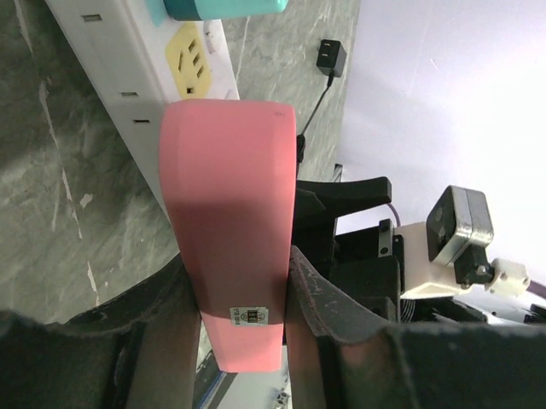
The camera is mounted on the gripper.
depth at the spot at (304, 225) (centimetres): 31.4
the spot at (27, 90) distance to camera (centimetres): 14.9
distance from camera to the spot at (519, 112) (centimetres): 64.1
